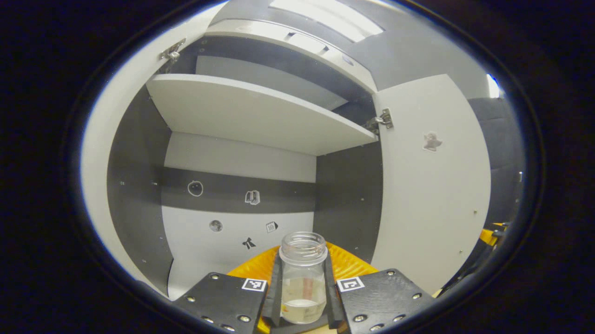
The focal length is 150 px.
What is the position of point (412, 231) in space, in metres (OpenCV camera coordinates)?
(0.244, 0.150, 0.215)

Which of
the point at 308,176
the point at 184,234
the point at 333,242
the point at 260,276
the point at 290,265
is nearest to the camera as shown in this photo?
the point at 260,276

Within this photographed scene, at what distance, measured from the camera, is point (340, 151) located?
47.3 cm

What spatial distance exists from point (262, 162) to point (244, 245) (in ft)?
1.02

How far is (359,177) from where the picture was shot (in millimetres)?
389

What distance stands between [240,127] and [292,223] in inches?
15.35

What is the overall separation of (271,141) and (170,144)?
314 millimetres

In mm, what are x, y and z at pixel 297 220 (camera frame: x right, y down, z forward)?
(3, 208, 502)

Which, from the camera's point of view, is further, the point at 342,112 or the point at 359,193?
the point at 342,112

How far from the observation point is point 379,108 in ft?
1.08

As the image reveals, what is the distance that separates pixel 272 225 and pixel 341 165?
0.32 metres

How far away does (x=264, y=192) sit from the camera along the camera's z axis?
0.45 meters

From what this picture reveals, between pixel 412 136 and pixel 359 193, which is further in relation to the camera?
pixel 359 193

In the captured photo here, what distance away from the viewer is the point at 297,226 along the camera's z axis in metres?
0.50

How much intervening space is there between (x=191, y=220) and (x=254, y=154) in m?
0.30

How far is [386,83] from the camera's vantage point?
324mm

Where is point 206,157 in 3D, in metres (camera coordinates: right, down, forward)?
(-0.260, -0.040, 0.368)

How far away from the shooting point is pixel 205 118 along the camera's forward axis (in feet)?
0.85

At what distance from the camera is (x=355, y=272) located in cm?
7.6

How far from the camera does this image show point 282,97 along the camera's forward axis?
209mm

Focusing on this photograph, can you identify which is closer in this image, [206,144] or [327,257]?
[327,257]

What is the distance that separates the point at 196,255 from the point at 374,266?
51.4cm

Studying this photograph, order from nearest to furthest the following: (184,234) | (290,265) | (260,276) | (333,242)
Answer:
1. (260,276)
2. (290,265)
3. (184,234)
4. (333,242)
